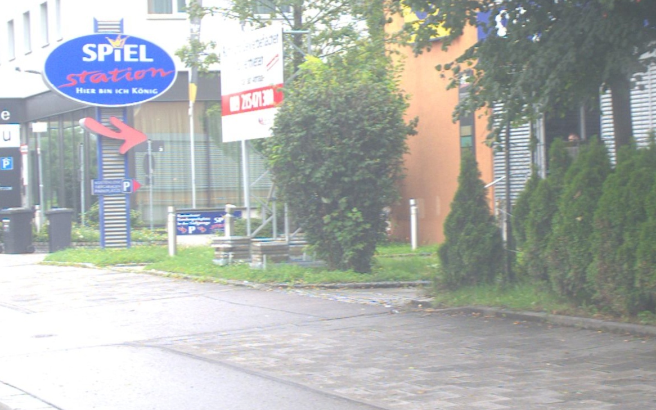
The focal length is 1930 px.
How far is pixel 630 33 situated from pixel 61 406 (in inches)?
276

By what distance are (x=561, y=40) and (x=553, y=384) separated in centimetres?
724

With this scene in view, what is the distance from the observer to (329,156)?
81.0 feet

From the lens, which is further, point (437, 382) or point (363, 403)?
point (437, 382)

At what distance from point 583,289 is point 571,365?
2615mm

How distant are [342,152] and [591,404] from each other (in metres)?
13.1

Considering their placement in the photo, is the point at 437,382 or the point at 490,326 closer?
the point at 437,382

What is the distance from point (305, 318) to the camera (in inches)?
772

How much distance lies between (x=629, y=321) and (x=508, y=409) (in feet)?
13.2

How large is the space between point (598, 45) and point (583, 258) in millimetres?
2814

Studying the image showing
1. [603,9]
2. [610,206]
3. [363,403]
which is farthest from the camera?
[603,9]

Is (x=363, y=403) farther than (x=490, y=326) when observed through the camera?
No

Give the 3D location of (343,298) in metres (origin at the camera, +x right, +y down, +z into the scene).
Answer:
(0.18, 1.06, 21.93)

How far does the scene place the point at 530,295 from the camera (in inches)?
696

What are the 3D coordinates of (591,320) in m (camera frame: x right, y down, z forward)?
(2.16, 0.95, 15.92)

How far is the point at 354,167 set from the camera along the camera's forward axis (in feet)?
80.1

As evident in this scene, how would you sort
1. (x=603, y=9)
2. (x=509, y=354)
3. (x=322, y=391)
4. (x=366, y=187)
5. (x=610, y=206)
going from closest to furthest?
(x=322, y=391)
(x=509, y=354)
(x=610, y=206)
(x=603, y=9)
(x=366, y=187)

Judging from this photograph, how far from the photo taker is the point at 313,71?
29.4m

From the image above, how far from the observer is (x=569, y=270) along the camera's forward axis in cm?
1655

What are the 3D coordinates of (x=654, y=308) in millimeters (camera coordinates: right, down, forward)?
(2560, 809, 15201)

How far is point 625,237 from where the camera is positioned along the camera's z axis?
50.5 feet

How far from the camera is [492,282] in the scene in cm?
1870

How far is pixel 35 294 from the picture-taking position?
27181mm
